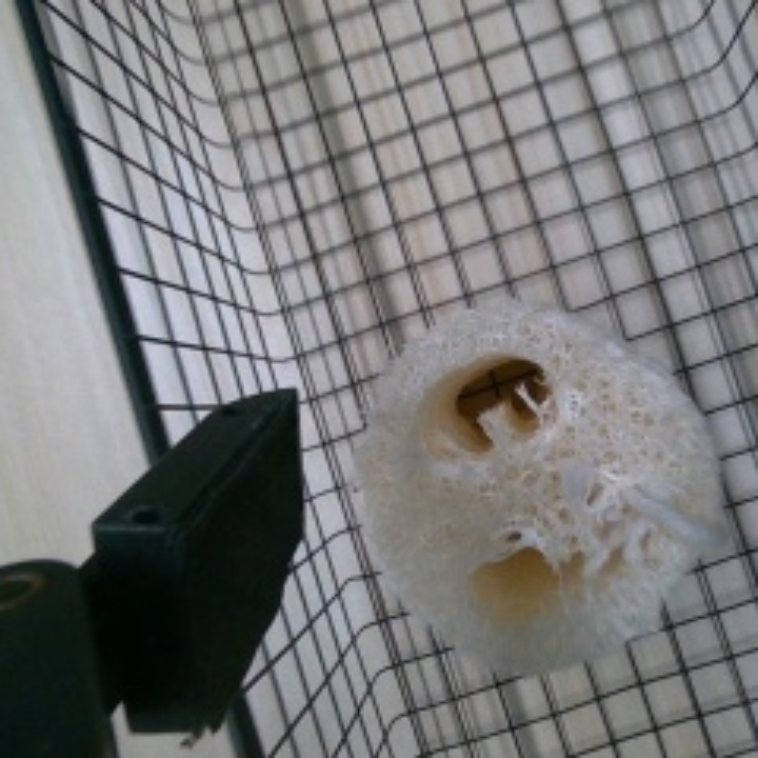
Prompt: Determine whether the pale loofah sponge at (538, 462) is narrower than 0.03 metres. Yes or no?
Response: no

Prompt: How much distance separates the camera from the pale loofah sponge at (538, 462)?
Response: about 4.4 inches

